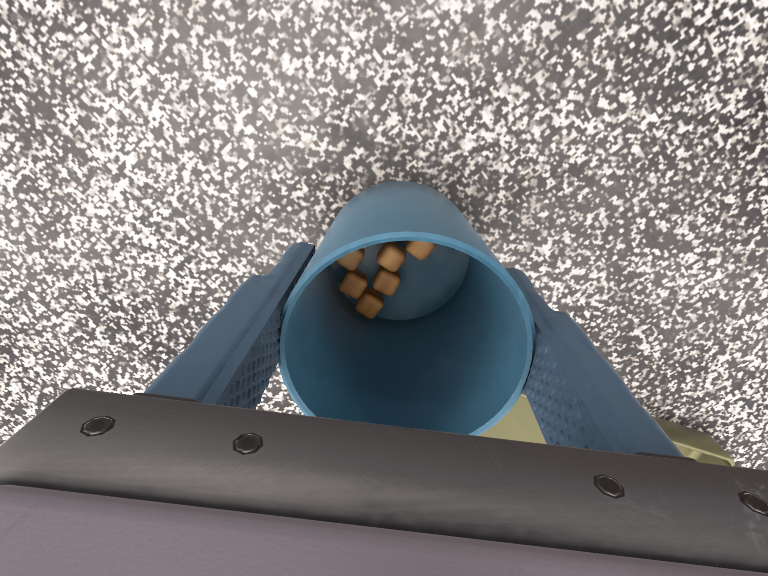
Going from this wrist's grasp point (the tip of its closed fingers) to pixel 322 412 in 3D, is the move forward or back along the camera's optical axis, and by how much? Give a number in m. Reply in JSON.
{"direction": "back", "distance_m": 0.043}

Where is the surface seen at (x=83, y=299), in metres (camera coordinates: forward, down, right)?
(0.264, 0.007, -0.181)

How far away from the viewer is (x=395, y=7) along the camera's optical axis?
0.203m

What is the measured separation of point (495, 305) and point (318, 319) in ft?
0.259

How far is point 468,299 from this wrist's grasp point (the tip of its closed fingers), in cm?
4.1

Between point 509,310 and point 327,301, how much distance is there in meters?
0.094

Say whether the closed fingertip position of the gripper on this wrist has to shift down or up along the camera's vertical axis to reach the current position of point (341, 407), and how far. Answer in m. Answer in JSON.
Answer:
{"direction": "down", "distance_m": 0.052}

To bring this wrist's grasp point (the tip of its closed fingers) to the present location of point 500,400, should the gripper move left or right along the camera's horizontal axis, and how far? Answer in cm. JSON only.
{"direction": "right", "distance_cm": 3.3}

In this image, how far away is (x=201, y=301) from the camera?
0.264 meters

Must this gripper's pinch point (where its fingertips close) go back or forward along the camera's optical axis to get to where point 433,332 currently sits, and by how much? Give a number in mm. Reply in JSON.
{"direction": "forward", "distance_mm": 27}

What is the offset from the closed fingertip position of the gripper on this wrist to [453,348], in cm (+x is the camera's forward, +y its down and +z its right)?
(0.4, 3.4, 2.4)

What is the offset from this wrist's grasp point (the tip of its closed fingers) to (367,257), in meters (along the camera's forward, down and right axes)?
(0.034, -0.013, -0.019)

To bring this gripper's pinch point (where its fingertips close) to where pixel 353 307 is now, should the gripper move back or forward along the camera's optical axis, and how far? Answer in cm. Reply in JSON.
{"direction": "forward", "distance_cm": 4.2}

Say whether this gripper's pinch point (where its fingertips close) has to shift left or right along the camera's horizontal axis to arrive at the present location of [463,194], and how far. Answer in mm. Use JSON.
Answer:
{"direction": "right", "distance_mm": 33}

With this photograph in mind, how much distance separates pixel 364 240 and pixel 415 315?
0.129m

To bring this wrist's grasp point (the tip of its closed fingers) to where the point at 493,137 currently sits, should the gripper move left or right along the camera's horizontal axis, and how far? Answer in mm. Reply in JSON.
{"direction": "right", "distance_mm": 46}

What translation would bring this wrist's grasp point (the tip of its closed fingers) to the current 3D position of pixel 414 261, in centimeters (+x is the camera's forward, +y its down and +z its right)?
(3.5, -1.0, 0.7)

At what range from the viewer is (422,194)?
0.653ft

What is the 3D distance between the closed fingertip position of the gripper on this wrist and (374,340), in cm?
4.3

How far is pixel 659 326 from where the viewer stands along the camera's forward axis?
268 mm
